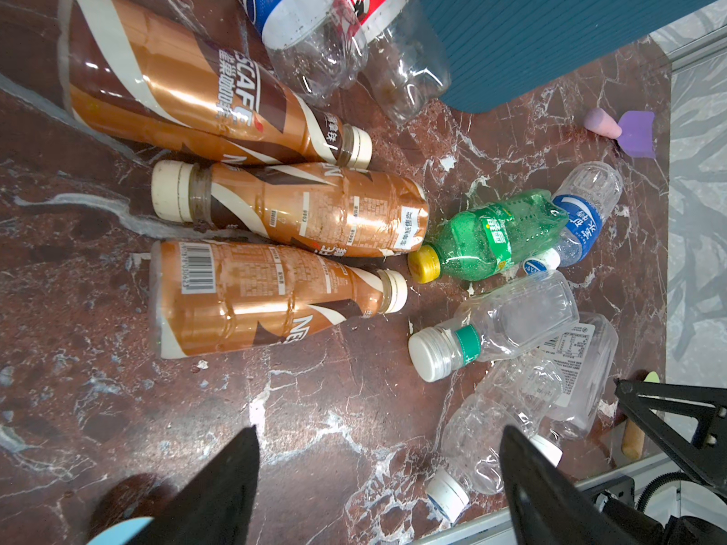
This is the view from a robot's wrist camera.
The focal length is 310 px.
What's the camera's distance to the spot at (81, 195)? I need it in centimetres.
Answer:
About 17.9 cm from the camera.
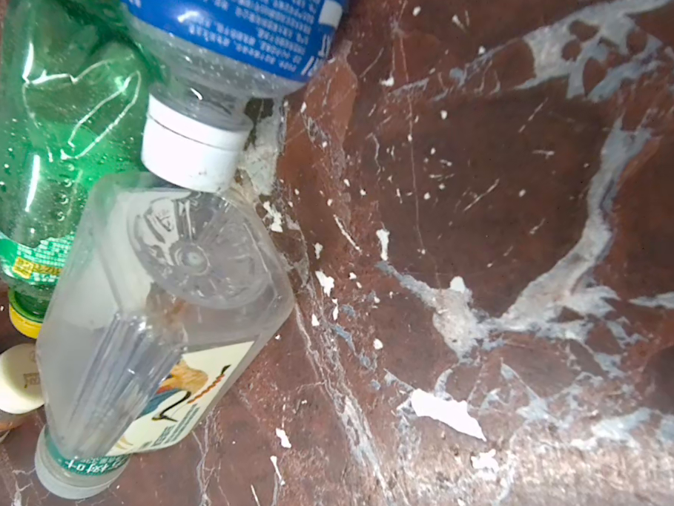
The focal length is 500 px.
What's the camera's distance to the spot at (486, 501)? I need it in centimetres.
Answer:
About 16.4 cm from the camera.
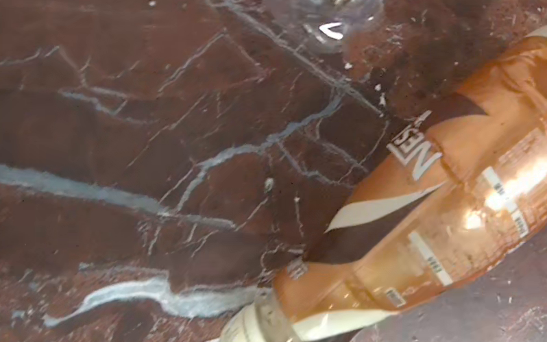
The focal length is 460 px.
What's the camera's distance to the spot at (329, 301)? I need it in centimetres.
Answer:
About 15.9 cm from the camera.
